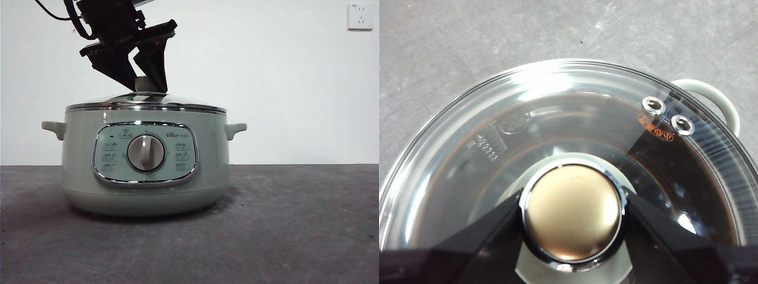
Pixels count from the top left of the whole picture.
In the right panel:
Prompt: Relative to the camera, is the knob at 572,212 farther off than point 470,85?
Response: nope

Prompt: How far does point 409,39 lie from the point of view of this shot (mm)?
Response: Approximately 407 mm.

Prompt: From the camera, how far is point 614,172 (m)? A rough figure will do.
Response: About 0.13 m from the camera.

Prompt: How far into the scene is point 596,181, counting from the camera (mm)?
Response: It's 117 mm away.

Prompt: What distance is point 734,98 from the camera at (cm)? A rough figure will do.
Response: Its depth is about 36 cm.

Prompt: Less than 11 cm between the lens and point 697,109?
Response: nope

